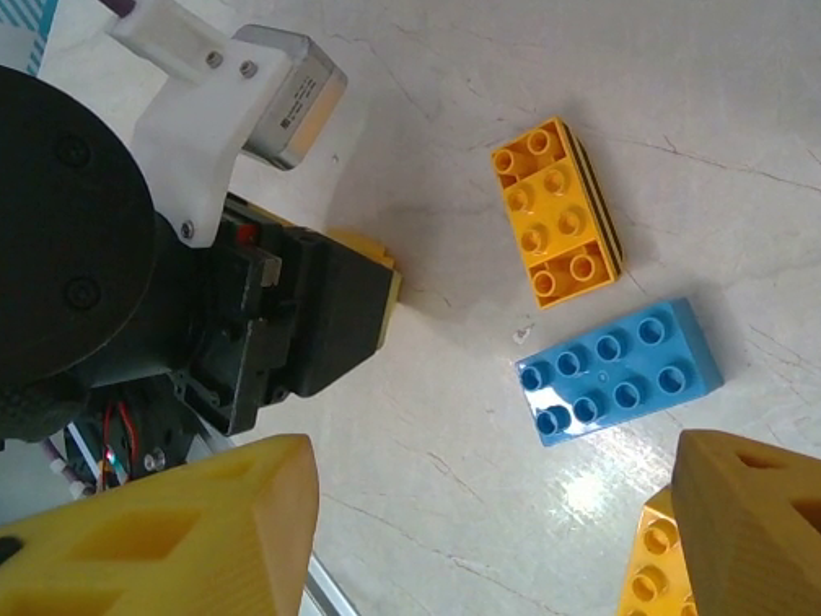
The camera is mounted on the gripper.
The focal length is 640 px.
If a curtain were drawn across the photo starting from the left edge, would the yellow brick located at (556,212) be hidden before the centre is?
=> No
Compared with the yellow brick located at (556,212), does the blue brick located at (621,372) have more room between it and the photo's bottom edge?
=> No
